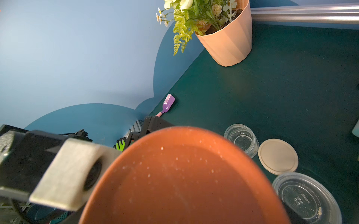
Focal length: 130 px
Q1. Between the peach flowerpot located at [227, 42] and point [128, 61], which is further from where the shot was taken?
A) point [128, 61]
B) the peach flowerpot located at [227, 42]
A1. A

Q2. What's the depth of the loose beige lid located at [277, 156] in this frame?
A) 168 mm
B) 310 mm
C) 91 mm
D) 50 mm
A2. B

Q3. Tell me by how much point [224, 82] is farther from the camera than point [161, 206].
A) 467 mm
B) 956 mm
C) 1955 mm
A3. A

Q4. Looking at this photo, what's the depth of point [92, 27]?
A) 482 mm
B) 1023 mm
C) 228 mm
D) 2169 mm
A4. A

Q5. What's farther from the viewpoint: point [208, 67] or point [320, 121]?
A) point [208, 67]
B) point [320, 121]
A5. A

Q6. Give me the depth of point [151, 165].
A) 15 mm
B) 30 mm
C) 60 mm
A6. C

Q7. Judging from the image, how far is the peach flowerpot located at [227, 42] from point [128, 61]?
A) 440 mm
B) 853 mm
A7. A

